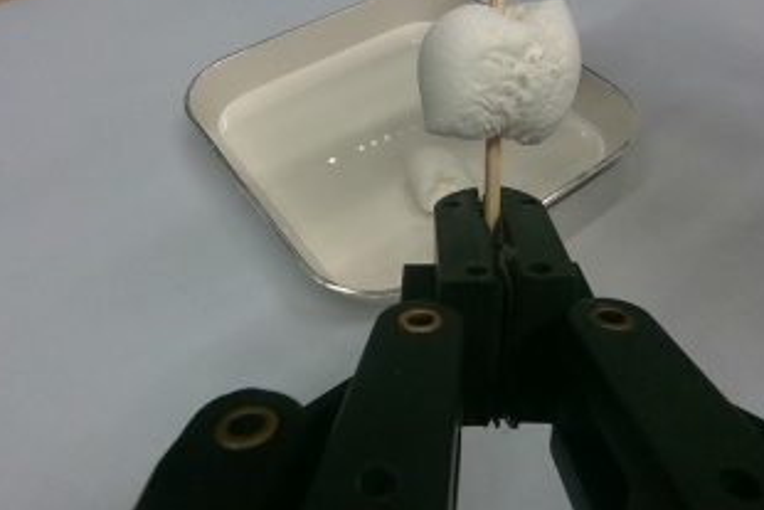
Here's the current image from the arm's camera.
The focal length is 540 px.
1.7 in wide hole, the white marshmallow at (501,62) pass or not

Yes

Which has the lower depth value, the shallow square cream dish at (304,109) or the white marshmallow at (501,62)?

The white marshmallow

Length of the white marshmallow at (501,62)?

1.3 in

